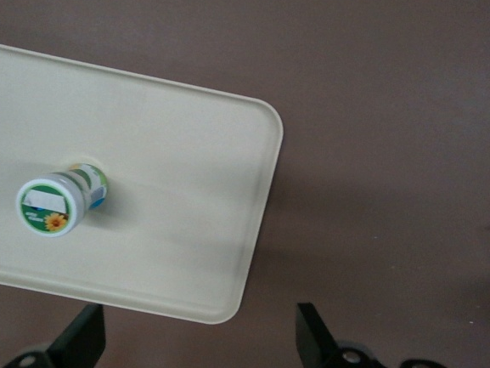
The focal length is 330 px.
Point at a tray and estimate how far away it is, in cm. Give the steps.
Position in the image: (185, 210)
Edge pixels: (69, 296), (118, 70)
Size in the image = √((118 − 69)² + (296 − 70)²) = 231 px
Physical size ≈ 27.4 cm
Distance from the camera = focal length × physical size / size in the image = 330 × 27.4 / 231 = 39.1 cm
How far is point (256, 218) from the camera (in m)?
0.37
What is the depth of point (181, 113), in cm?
34.4
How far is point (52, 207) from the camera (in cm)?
28.4
